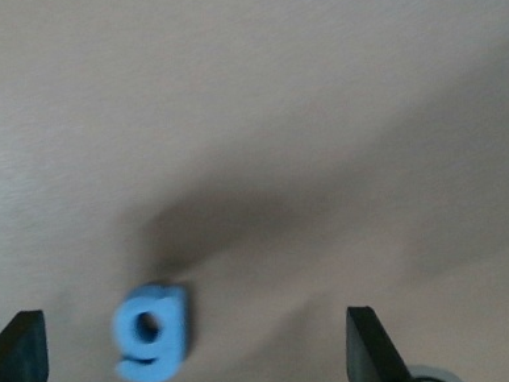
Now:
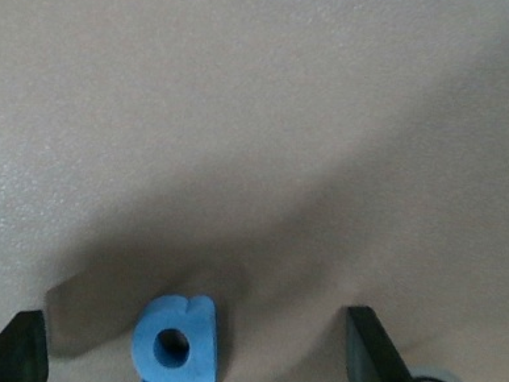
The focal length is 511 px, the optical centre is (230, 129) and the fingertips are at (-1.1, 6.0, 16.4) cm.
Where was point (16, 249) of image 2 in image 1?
[25, 244]
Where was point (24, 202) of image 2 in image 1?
[36, 203]
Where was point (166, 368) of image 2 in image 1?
[143, 343]
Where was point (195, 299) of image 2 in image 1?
[170, 288]
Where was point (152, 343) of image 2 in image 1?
[132, 323]
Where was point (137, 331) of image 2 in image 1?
[120, 312]
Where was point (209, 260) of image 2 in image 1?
[195, 253]
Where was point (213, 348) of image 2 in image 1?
[184, 327]
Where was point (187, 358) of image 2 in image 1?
[161, 336]
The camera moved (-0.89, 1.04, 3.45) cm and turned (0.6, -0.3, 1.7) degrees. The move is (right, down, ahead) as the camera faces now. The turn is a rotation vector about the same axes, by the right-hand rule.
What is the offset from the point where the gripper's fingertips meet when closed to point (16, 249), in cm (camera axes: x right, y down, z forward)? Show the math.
In image 1: (25, 244)
Lens distortion: small
Corrected for the turn = (25, 244) rotated by (-0.6, 0.3, -1.7) degrees = (31, 255)
Parallax in x = 31 - 16 = 15 px
Pixels from centre = 31 - 230 = -199 px
Depth = (focal length * move right - pixels from centre * move ahead) / parallax = (511 * (-0.89) - (-199) * 3.45) / 15 = (-454.79 - (-686.55)) / 15 = 231.76 / 15 = 15.5 cm
Right of the camera = (x - centre x) * depth / focal length = (16 - 230) * 15.5 / 511 = -6.5 cm
Down from the camera = (y - centre y) * depth / focal length = (249 - 129) * 15.5 / 511 = 3.6 cm
Offset = (right, down, depth) - fingertips = (-6.5, 3.6, 15.5) - (-1.1, 6.0, 16.4) = (-5.4, -2.4, -0.9) cm
Between the fingers? no
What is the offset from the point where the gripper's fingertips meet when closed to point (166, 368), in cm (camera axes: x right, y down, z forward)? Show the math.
In image 1: (143, 343)
Lens distortion: small
Corrected for the turn = (143, 343) rotated by (-0.6, 0.3, -1.7) degrees = (152, 352)
Parallax in y = 352 - 368 = -16 px
Pixels from centre = 352 - 129 = 223 px
Depth = (focal length * move down - pixels from centre * move ahead) / parallax = (511 * 1.04 - 223 * 3.45) / (-16) = (531.44 - 769.35) / (-16) = -237.91 / (-16) = 14.9 cm
Right of the camera = (x - centre x) * depth / focal length = (166 - 230) * 14.9 / 511 = -1.9 cm
Down from the camera = (y - centre y) * depth / focal length = (368 - 129) * 14.9 / 511 = 7.0 cm
Offset = (right, down, depth) - fingertips = (-1.9, 7.0, 14.9) - (-1.1, 6.0, 16.4) = (-0.8, 1.0, -1.5) cm
Between the fingers? yes
